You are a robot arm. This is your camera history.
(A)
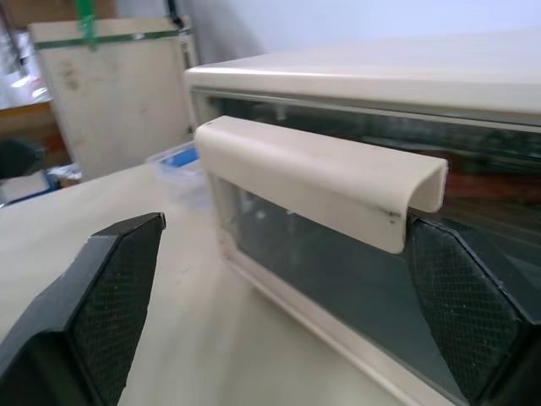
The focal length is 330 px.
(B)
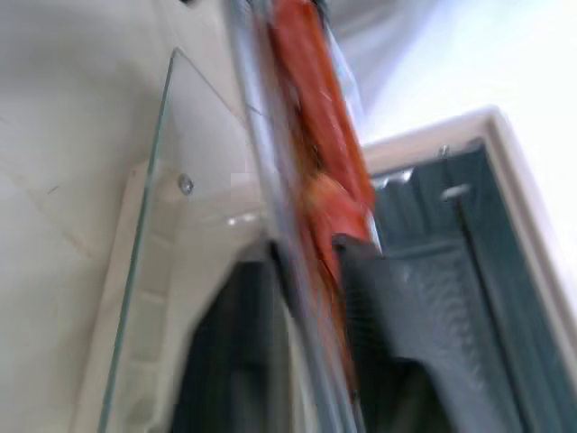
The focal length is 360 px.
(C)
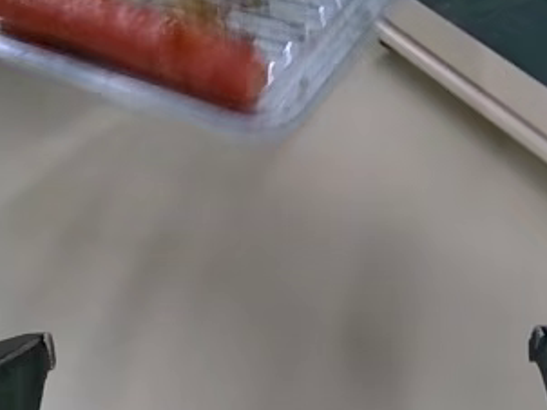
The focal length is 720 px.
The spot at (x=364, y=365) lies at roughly twenty-five centimetres from the camera.
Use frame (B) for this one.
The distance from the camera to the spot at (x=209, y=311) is seven centimetres.
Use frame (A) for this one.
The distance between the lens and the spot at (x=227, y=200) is twenty-eight centimetres.
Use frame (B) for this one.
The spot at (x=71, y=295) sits sixteen centimetres from the camera.
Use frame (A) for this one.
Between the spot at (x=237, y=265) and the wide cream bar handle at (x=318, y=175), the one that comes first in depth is the wide cream bar handle at (x=318, y=175).
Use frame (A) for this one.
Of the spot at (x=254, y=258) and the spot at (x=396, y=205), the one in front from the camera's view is the spot at (x=396, y=205).
